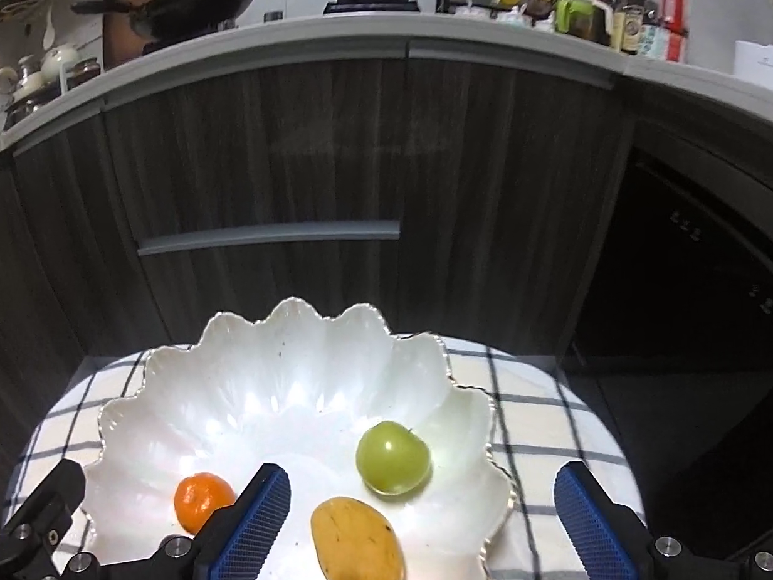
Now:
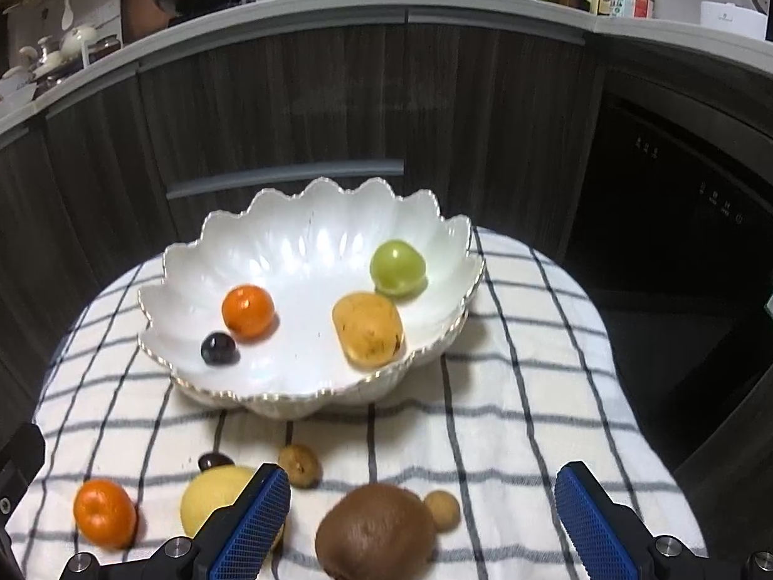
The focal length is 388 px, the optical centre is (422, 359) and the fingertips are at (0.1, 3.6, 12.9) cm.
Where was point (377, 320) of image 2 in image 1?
[370, 565]
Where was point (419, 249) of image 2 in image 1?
[420, 432]
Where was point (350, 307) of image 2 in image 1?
[333, 540]
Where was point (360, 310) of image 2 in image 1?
[346, 549]
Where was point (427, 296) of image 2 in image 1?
[433, 492]
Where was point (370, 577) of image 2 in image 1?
out of view
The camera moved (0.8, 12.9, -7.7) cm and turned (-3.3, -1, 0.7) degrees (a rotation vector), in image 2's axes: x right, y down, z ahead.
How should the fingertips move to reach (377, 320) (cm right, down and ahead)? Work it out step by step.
Same point in image 1: (370, 565)
Lens distortion: too large to triangulate
Depth ≈ 27.0 cm
Right of the camera = (x - centre x) * depth / focal length = (377 - 422) * 27.0 / 388 = -3.1 cm
Down from the camera = (y - centre y) * depth / focal length = (320 - 359) * 27.0 / 388 = -2.7 cm
Offset = (right, down, depth) - fingertips = (-3.1, -2.7, 27.0) - (0.1, 3.6, 12.9) = (-3.2, -6.3, 14.1) cm
Between the fingers? no
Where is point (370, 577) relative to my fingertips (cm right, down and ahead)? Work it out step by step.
Same point in image 1: out of view, so can't triangulate
Depth ≈ 16.1 cm
Right of the camera ≈ -2.4 cm
Down from the camera ≈ 10.3 cm
Offset = (right, down, depth) - fingertips = (-2.4, 10.3, 16.1) - (0.1, 3.6, 12.9) = (-2.5, 6.7, 3.2) cm
Between the fingers? no
